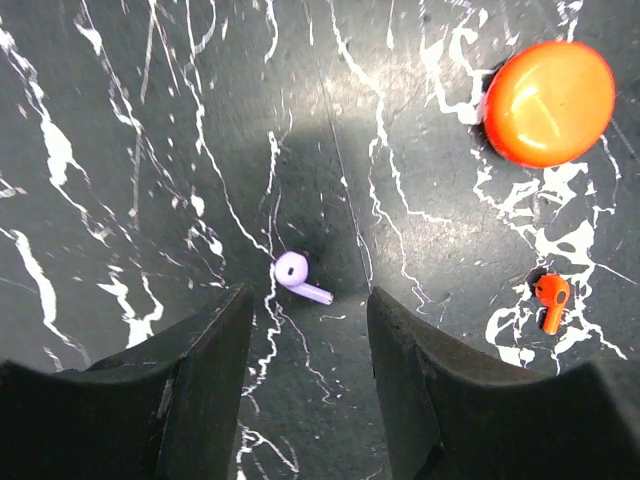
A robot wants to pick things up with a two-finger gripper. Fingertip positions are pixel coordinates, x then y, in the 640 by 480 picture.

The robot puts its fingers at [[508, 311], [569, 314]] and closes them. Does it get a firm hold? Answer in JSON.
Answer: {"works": false, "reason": "slips"}

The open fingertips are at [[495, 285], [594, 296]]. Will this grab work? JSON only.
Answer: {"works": true}

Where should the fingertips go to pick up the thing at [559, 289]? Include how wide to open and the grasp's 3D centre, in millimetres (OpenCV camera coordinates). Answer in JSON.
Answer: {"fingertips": [[515, 283], [576, 290]], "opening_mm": 31, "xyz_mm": [114, 21, 189]}

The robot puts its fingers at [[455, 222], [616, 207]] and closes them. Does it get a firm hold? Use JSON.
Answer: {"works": false, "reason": "misses"}

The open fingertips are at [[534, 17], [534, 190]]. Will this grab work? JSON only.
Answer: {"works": true}

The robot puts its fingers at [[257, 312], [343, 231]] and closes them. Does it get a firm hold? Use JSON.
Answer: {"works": true}

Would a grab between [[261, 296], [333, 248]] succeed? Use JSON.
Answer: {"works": true}

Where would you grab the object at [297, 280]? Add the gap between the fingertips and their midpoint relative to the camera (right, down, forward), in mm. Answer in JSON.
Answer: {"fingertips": [[262, 302], [338, 250]], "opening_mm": 46, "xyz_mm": [-6, 17, 191]}

